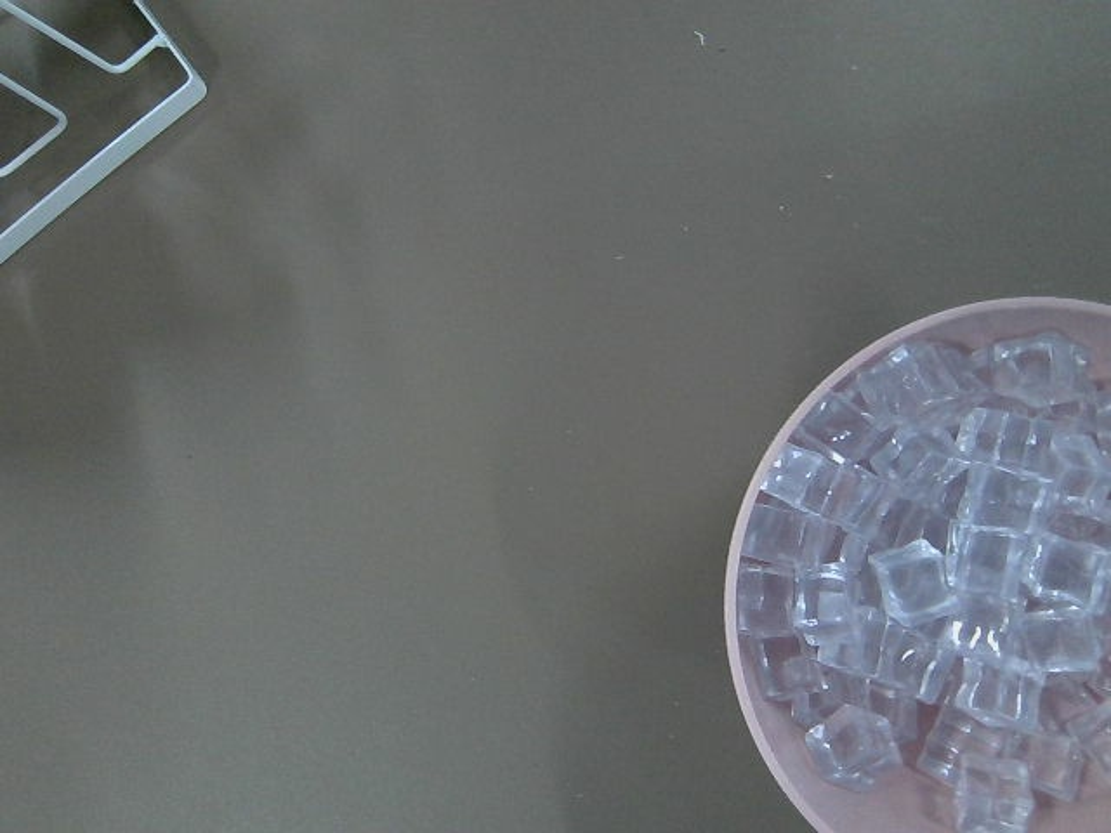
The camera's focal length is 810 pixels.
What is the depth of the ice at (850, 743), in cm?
30.5
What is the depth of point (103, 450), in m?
0.365
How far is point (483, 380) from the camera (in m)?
0.360
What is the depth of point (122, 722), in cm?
36.1
